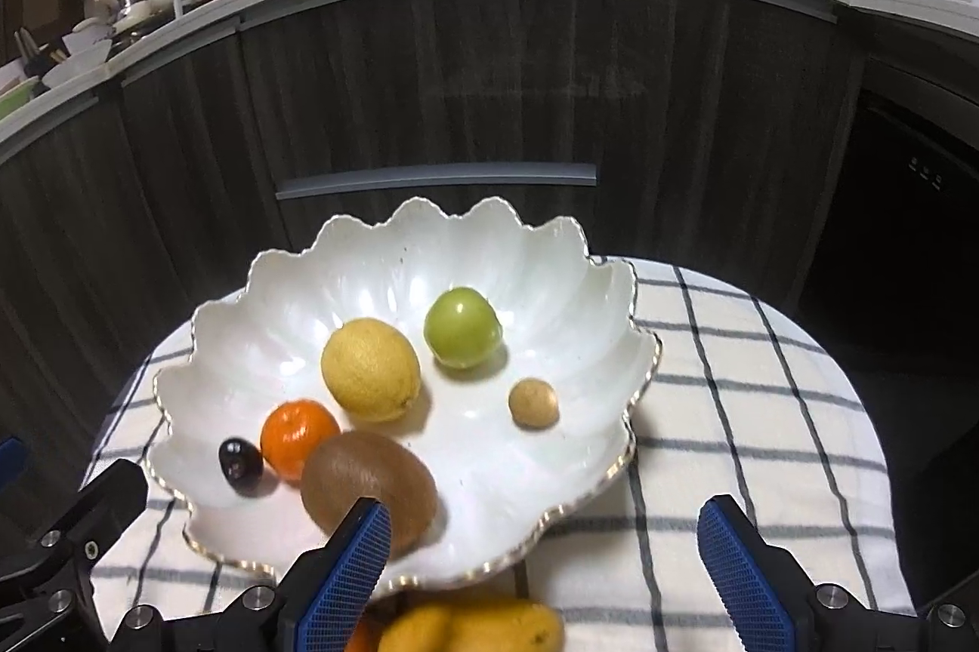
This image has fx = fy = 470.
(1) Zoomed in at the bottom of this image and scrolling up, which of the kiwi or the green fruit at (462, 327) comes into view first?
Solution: The kiwi.
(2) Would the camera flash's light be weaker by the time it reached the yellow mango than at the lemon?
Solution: No.
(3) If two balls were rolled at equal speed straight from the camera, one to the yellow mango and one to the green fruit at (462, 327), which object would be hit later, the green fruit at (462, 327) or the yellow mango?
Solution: The green fruit.
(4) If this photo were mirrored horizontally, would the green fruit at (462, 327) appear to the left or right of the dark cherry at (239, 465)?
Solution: Left.
